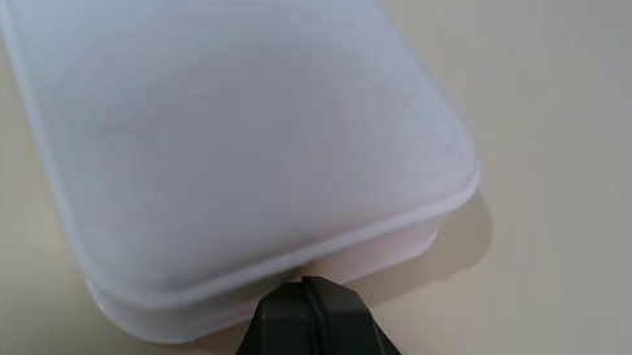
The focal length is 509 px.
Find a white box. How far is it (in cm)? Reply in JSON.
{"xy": [233, 111], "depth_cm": 9.5}
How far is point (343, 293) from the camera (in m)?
0.073
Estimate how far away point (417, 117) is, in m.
0.101
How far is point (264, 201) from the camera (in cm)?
8.7
